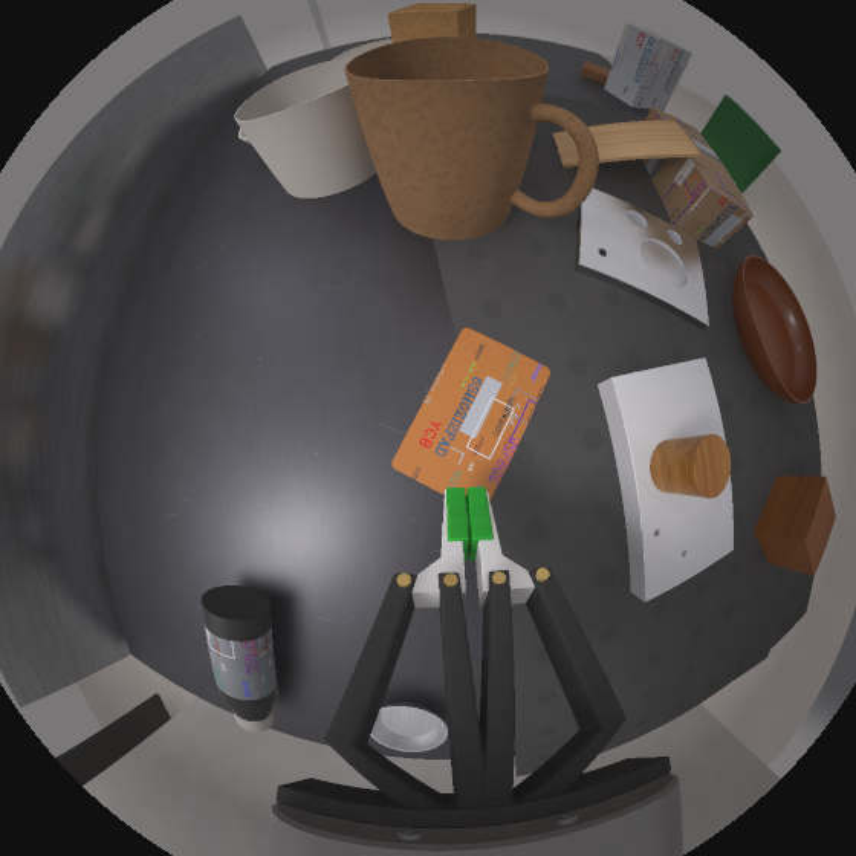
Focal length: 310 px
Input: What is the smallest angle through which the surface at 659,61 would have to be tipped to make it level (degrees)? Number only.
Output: 90
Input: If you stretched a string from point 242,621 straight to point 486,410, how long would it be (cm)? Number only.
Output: 17.5
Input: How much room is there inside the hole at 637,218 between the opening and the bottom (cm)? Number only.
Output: 0.5
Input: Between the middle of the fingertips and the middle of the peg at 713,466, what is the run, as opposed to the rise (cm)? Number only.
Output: 11.5
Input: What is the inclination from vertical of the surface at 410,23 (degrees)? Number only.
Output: 0
